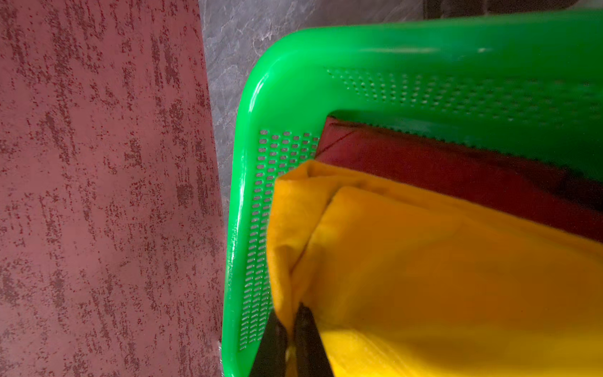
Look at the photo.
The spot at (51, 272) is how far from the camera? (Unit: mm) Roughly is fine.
around 308 millimetres
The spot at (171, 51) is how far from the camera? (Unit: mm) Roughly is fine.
around 416 millimetres
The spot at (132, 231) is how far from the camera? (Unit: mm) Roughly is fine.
around 380 millimetres
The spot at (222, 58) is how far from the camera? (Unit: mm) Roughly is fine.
around 362 millimetres
